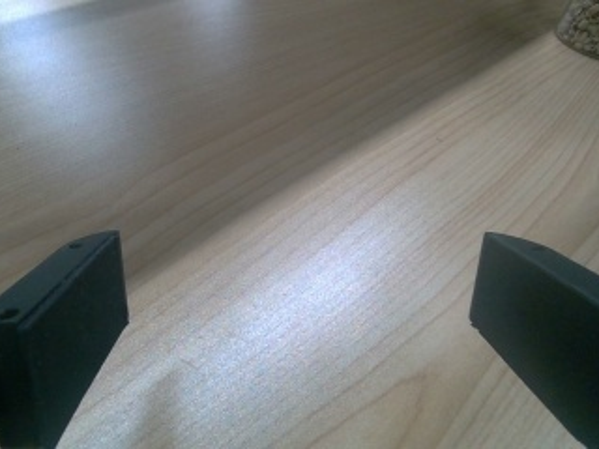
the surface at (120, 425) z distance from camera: 11.0 centimeters
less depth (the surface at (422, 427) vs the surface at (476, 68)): the surface at (422, 427)
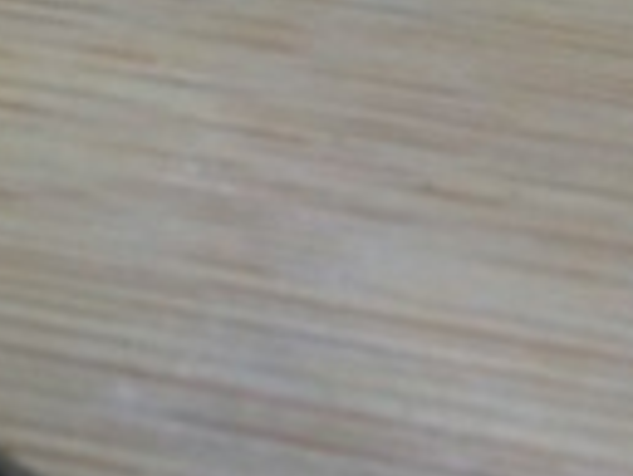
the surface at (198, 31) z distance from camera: 4.4 centimeters
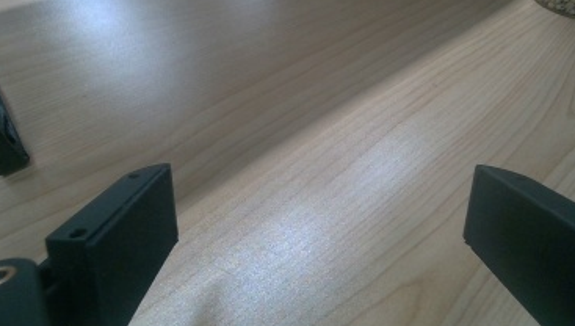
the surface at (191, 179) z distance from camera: 15.4 centimeters
